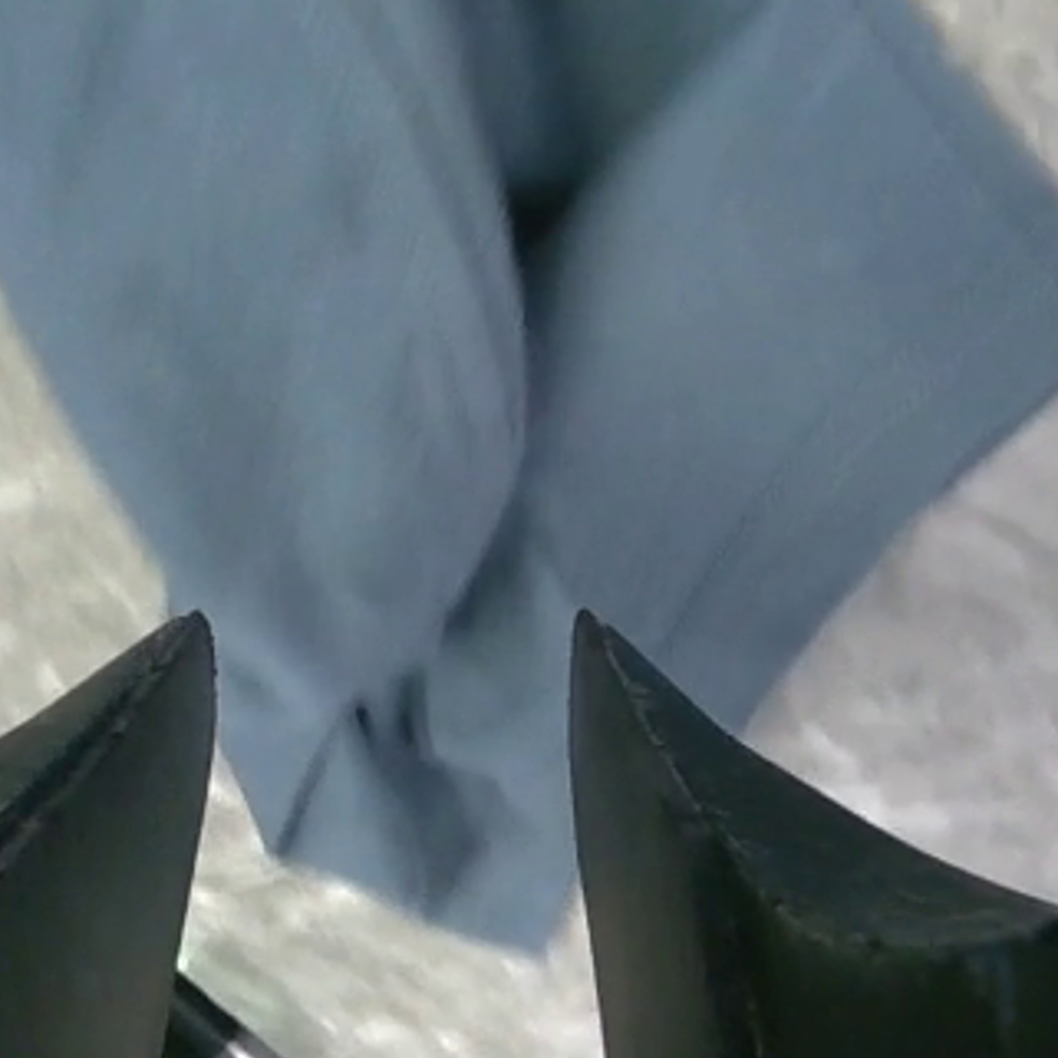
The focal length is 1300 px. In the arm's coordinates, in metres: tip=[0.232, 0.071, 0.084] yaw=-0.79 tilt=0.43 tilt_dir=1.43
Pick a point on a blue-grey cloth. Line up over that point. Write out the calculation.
Blue-grey cloth: at (255, 1)
Going straight down, the gripper lands at: (451, 520)
Error right in the picture ~ -0.021 m
Error up in the picture ~ 0.066 m
Picture right, in the arm's axes = (cos(yaw), sin(yaw)) = (cos(-0.79), sin(-0.79)) = (0.704, -0.710)
Picture up, in the arm's axes = (-sin(yaw), cos(yaw)) = (0.710, 0.704)
Move = error right * picture right + error up * picture up = -0.021 * (0.704, -0.710) + 0.066 * (0.710, 0.704) = (0.032, 0.061) m
Target = tip + move = (0.232, 0.071) + (0.032, 0.061) = (0.264, 0.132) m
Distance to move = sqrt(0.032**2 + 0.061**2) = 0.069 m
Already lined up (within 0.02 m)? 0.069 >= 0.02, so no
